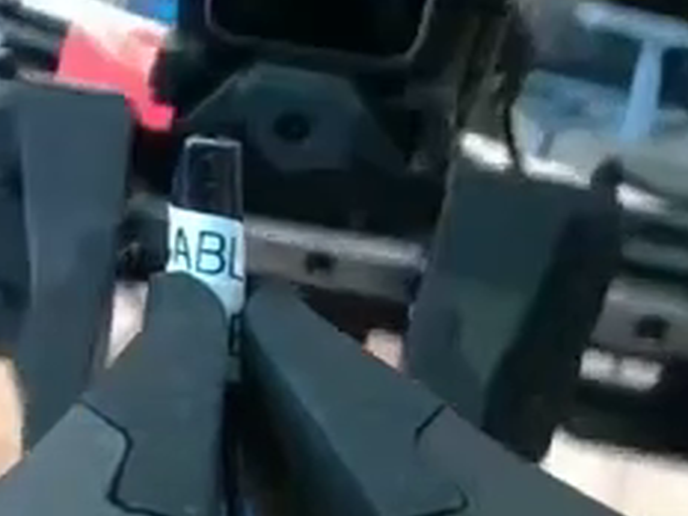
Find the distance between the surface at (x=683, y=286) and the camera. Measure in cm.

19 centimetres

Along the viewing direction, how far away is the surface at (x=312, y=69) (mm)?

190 millimetres

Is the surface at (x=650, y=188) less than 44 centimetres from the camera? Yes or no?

yes

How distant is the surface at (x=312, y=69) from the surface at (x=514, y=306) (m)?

0.06 metres

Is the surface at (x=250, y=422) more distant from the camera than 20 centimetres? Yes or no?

no

